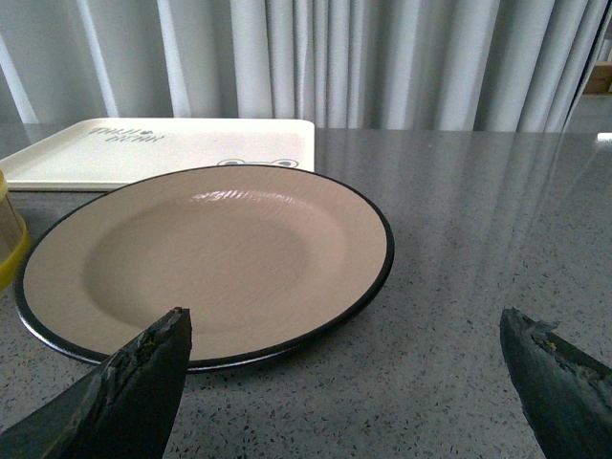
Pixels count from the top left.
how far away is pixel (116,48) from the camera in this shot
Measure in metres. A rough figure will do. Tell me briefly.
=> The distance from the camera to pixel (116,48) is 0.62 meters.
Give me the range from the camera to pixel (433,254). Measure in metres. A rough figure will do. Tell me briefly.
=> The depth of pixel (433,254) is 0.32 meters.
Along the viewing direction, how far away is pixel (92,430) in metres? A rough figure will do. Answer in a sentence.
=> From the look of it, pixel (92,430) is 0.06 meters from the camera.
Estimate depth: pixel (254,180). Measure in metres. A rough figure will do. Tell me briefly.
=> The camera is separated from pixel (254,180) by 0.34 meters.
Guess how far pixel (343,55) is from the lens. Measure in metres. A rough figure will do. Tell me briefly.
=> The camera sees pixel (343,55) at a depth of 0.59 meters.
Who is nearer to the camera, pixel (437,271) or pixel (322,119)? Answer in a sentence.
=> Of pixel (437,271) and pixel (322,119), the lower depth value goes to pixel (437,271).
